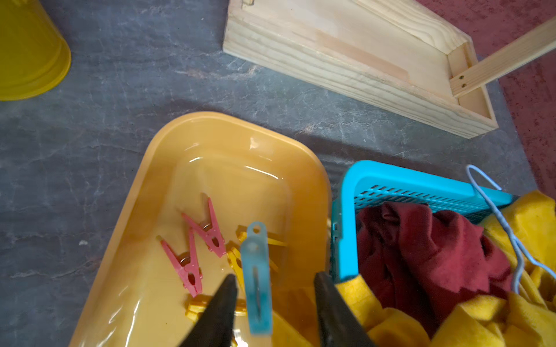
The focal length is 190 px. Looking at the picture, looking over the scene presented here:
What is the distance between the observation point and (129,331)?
0.158 metres

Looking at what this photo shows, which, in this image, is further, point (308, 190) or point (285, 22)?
point (285, 22)

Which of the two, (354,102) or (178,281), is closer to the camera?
(178,281)

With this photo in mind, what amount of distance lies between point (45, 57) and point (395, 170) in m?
0.320

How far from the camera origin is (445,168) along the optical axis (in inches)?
15.56

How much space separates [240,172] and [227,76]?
0.413ft

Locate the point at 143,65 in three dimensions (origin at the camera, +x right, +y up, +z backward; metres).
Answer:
(-0.152, 0.114, -0.223)

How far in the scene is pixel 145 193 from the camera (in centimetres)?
14.4

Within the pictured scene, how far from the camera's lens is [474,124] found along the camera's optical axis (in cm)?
40.6

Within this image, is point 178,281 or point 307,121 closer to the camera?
point 178,281

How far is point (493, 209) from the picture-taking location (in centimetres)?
21.4

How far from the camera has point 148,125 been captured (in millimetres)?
209

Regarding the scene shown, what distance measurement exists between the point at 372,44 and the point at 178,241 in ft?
1.547

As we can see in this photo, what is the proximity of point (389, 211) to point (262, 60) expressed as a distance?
241mm

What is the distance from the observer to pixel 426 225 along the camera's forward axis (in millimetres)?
163

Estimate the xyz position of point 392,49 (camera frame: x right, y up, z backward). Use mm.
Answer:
(252, 250, -421)

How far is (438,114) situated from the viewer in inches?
14.77
